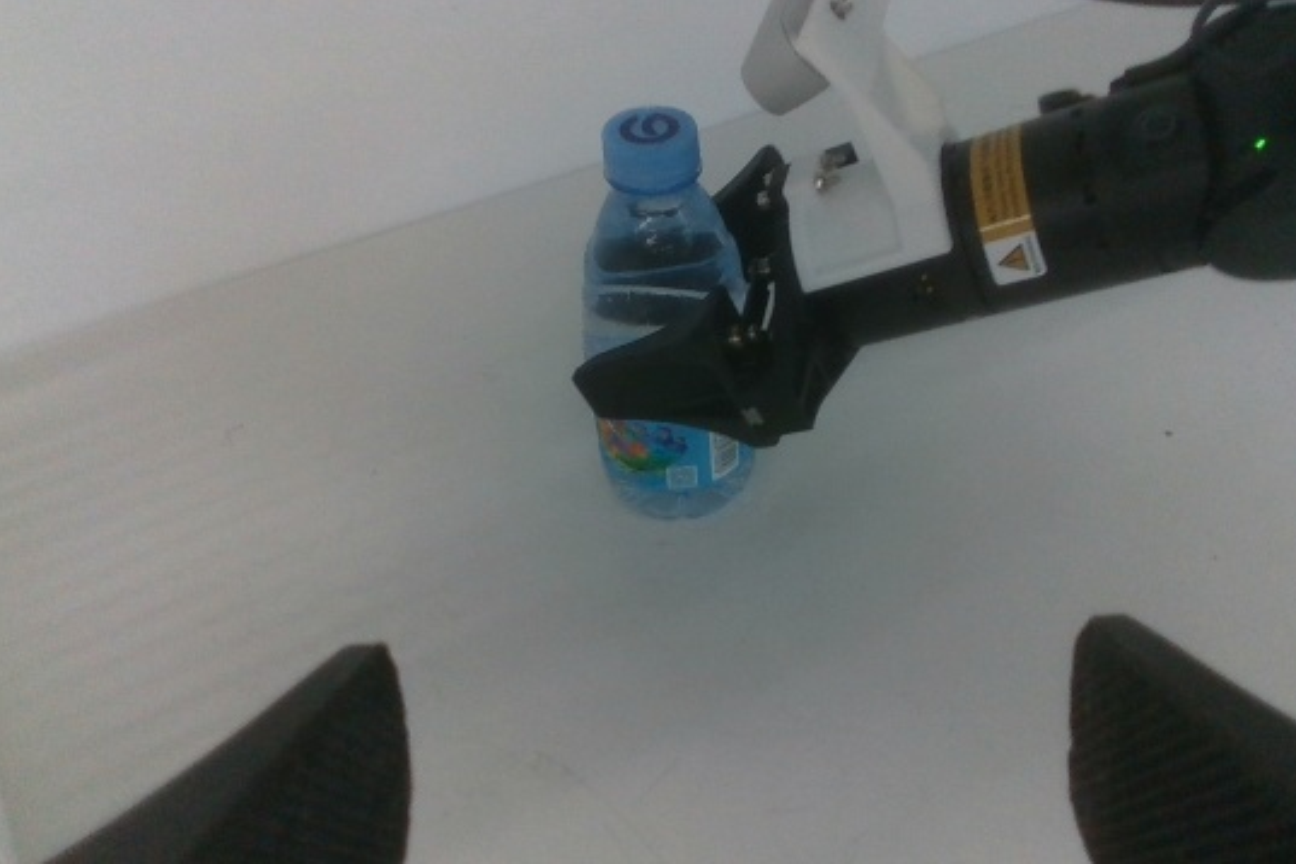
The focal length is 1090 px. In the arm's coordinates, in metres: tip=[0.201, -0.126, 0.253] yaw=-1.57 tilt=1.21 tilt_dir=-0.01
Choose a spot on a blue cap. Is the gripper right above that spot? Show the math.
Blue cap: pixel (652, 150)
Spot straight below the gripper: below the picture
Error right in the picture ≈ -0.021 m
Error up in the picture ≈ 0.253 m
Picture right, in the arm's axes = (cos(yaw), sin(yaw)) = (cos(-1.57), sin(-1.57)) = (0.001, -1.000)
Picture up, in the arm's axes = (-sin(yaw), cos(yaw)) = (1.000, 0.001)
Move = error right · picture right + error up · picture up = -0.021 · (0.001, -1.000) + 0.253 · (1.000, 0.001) = (0.253, 0.021) m
Goal = tip + move = (0.201, -0.126) + (0.253, 0.021) = (0.454, -0.105) m
Length of the move = √(0.253² + 0.021²) = 0.254 m
Lined up (within 0.02 m)? 0.254 ≥ 0.02, so no
